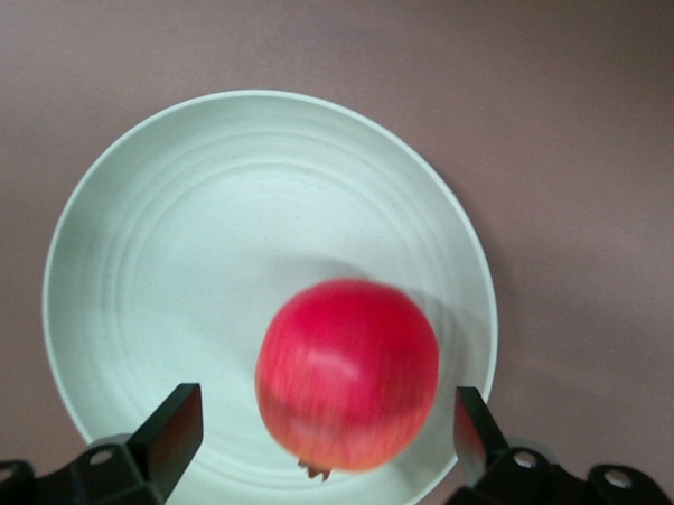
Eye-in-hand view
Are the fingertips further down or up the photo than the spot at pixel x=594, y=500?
up

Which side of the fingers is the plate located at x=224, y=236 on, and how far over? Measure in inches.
left 2.4

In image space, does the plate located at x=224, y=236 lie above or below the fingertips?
above

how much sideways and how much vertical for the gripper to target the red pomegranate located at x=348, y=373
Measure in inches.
right 0.2; up 0.4

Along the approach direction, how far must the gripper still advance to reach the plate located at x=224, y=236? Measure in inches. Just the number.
3.0

